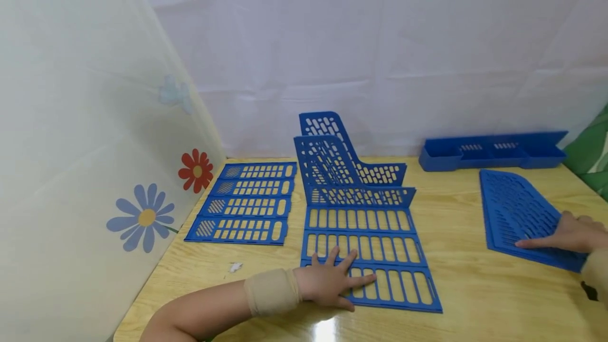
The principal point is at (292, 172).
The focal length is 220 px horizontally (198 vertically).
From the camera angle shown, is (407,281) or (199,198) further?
(199,198)

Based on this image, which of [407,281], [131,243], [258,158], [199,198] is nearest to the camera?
[407,281]

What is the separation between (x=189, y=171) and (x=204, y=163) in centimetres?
6.8

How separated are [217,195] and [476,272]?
2.117 ft

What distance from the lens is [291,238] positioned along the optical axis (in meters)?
0.53

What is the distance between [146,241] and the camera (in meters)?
0.51

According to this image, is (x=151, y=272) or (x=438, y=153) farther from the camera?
(x=438, y=153)

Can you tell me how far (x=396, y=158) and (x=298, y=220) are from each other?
1.234 ft

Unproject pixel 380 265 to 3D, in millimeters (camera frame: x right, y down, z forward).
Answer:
(178, 209, 453)

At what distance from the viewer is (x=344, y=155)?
1.504ft

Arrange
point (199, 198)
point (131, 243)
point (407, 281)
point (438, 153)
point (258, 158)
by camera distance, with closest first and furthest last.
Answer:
point (407, 281), point (131, 243), point (438, 153), point (199, 198), point (258, 158)

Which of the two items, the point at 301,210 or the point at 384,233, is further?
the point at 301,210

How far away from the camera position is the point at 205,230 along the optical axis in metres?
0.59

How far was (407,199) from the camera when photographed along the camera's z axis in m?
0.53

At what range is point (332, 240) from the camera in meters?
0.51

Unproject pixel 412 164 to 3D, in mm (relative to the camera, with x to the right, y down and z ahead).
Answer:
(356, -24, 663)

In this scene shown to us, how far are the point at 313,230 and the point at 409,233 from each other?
0.702ft

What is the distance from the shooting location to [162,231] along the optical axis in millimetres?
558

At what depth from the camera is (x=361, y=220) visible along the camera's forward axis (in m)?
0.54

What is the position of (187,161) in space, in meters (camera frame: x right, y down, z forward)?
(-0.305, -0.035, 0.645)

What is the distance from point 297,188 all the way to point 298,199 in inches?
1.79

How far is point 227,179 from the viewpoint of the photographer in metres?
0.74

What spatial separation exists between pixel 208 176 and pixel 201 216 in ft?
0.55
